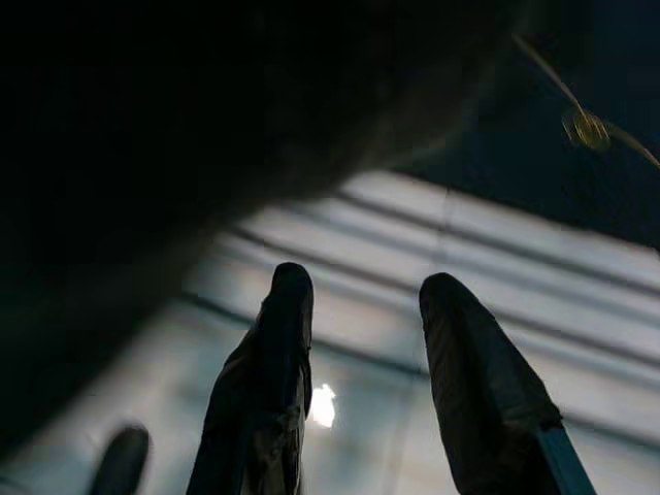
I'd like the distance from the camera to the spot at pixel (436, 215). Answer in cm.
Around 69.8 cm.

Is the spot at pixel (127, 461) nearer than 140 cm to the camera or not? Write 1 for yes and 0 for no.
1

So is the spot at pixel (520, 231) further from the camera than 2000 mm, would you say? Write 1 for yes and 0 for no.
0

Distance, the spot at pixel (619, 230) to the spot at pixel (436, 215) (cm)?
Close to 32.8 cm.

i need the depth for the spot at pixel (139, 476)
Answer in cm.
Its depth is about 55.1 cm.

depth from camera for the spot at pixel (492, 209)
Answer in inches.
28.2 in.

